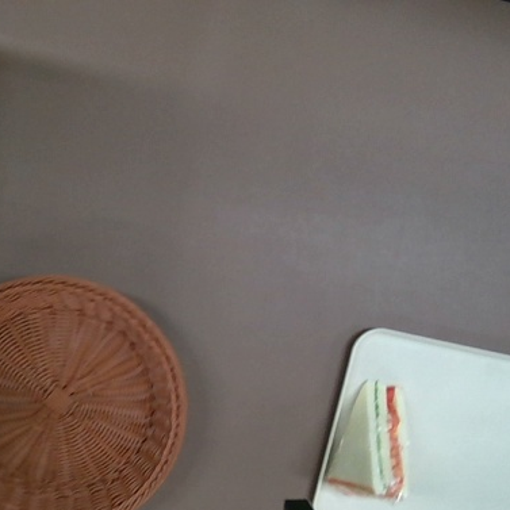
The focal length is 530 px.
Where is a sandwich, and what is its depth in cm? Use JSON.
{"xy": [372, 444], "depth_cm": 62.6}
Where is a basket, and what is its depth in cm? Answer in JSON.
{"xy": [50, 402], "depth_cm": 61.4}
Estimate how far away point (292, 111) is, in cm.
60.2
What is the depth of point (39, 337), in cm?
60.3
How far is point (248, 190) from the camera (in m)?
0.61
